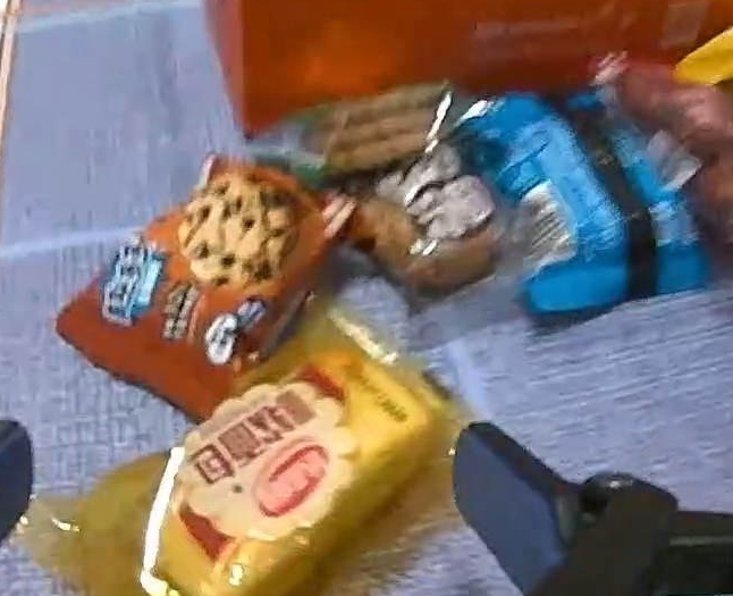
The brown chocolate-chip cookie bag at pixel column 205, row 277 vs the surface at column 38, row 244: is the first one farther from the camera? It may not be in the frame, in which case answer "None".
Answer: no
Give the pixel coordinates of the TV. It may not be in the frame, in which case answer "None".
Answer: None
